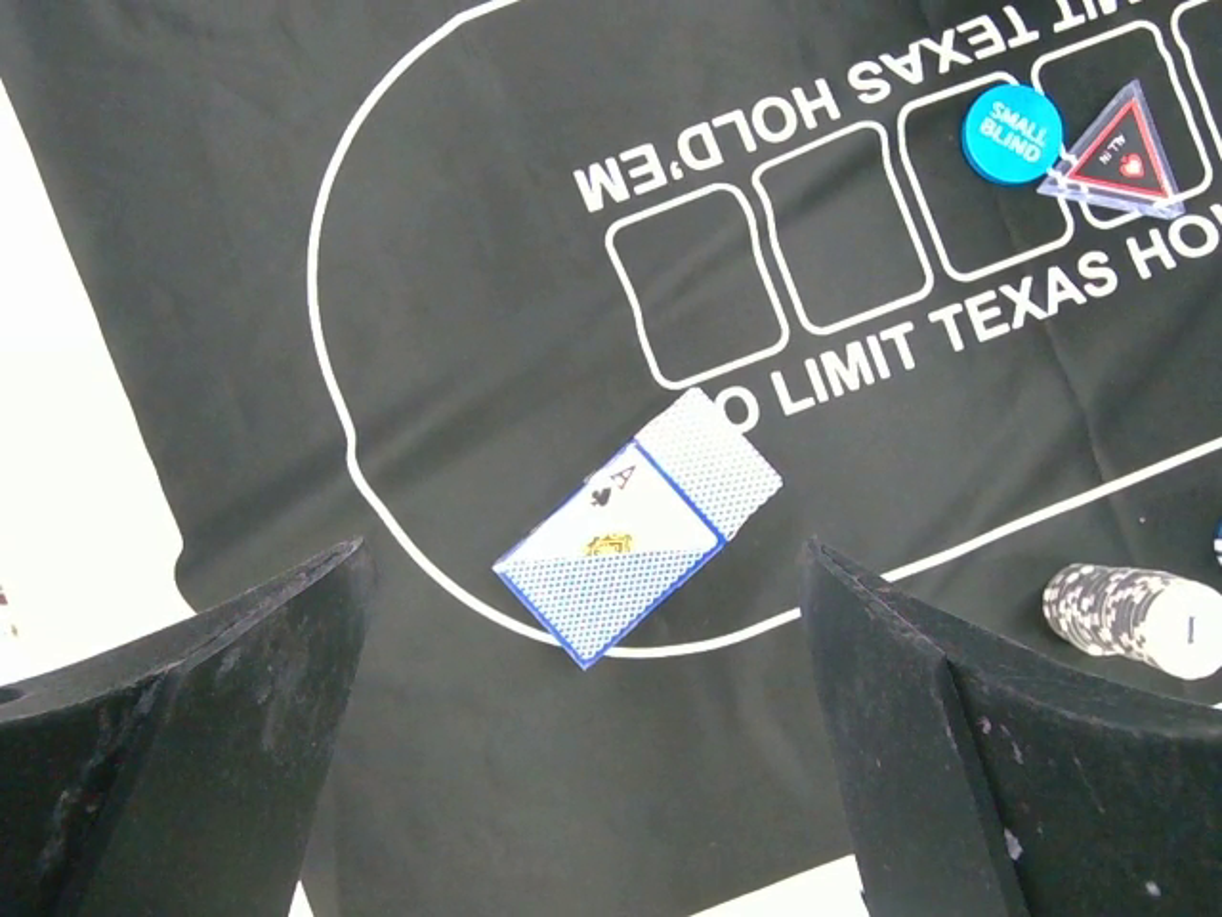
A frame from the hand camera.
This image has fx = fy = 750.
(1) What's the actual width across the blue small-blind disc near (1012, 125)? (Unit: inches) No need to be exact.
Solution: Something like 2 in.
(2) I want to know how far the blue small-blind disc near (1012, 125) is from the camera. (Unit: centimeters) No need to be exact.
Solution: 38 cm from the camera.
